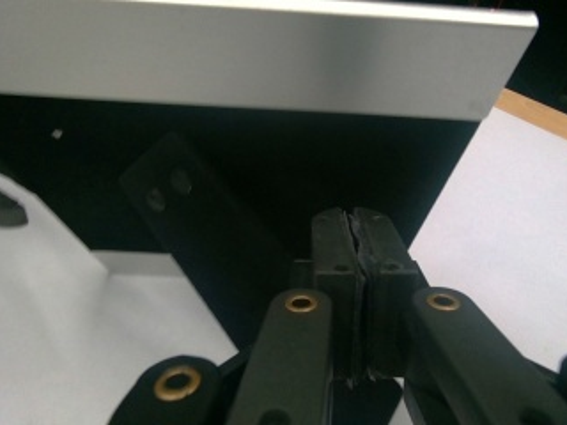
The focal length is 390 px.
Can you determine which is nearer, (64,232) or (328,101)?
(328,101)

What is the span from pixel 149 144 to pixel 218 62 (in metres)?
0.041

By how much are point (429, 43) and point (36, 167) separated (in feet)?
0.447

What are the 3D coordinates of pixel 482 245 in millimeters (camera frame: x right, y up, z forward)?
(128, -21, 236)

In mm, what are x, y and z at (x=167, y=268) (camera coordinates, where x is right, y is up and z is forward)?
(-61, -30, 211)

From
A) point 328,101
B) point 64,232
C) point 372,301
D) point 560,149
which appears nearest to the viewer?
point 372,301

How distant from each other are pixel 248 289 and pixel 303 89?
0.199 ft

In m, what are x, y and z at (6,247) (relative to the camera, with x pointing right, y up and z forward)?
(-0.159, -0.020, 0.235)

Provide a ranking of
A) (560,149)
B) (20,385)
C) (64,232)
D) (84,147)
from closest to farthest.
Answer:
(84,147) → (20,385) → (64,232) → (560,149)

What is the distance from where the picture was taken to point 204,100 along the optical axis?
4.31 inches

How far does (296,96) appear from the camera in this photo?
10.5cm

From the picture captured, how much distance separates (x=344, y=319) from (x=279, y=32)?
0.067 m

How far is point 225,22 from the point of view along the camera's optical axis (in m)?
0.091

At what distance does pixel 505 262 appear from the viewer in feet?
0.744

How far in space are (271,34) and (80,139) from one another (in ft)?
0.244

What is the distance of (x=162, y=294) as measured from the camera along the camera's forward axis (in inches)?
8.36

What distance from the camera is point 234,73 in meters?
0.101

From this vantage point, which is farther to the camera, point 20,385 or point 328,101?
point 20,385

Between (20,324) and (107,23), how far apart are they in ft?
0.559

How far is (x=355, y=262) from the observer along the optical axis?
80 mm

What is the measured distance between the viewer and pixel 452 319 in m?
0.063

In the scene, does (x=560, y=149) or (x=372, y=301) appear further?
(x=560, y=149)

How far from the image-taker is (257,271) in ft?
0.372
